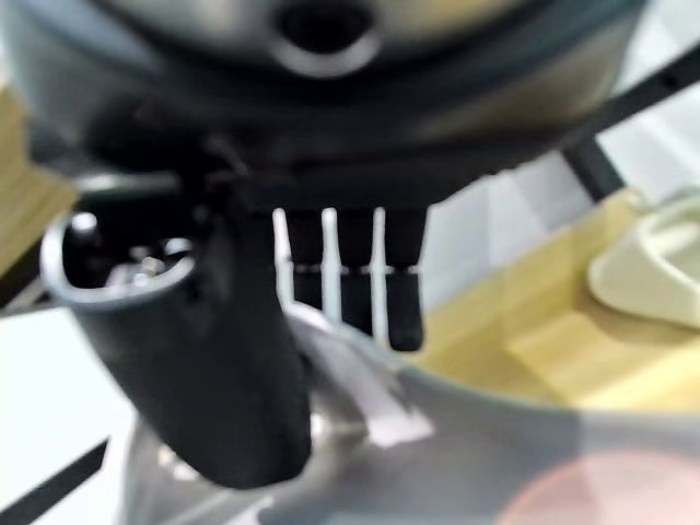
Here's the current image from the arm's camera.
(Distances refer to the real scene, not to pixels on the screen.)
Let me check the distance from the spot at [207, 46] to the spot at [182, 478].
Approximately 15.4 cm

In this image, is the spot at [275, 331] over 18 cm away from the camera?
No

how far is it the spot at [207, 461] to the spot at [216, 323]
Approximately 4.3 cm

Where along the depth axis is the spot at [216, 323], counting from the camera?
Approximately 6.1 cm

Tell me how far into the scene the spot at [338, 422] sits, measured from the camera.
Approximately 12.1 cm

